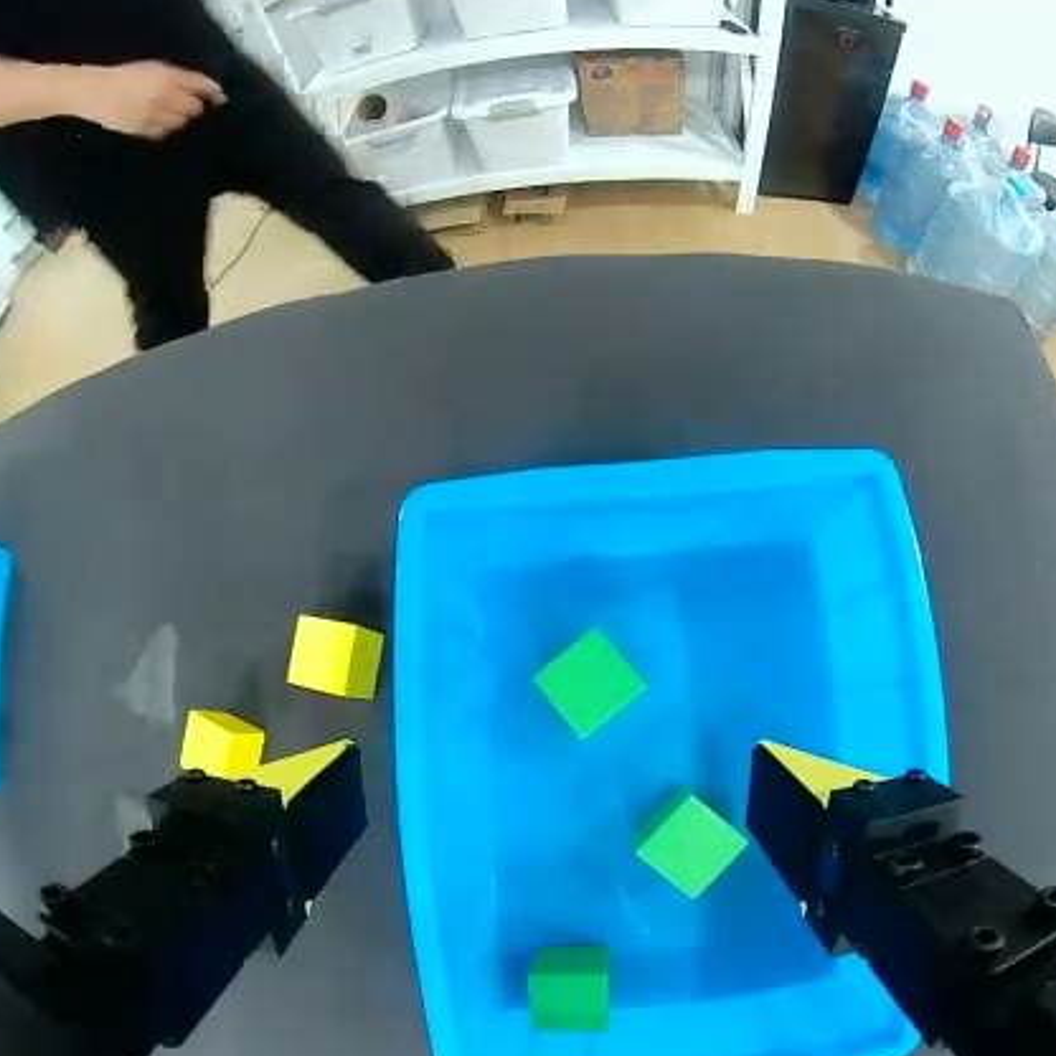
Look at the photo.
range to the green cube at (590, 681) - 0.183 m
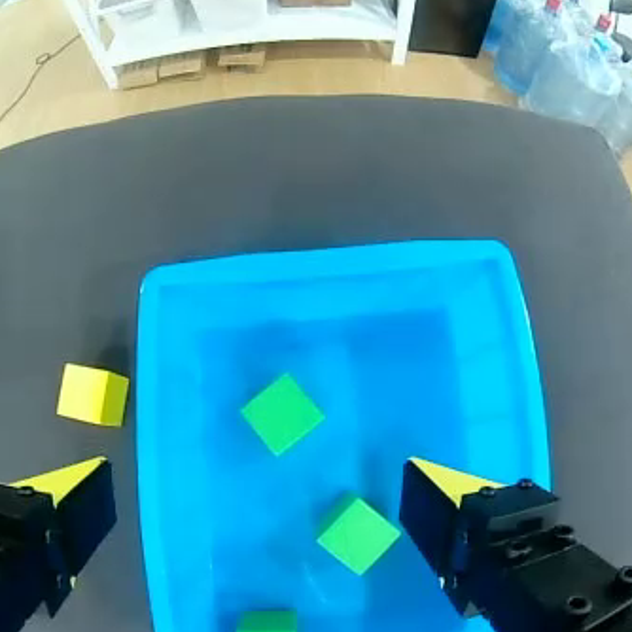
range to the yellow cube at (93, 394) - 0.201 m
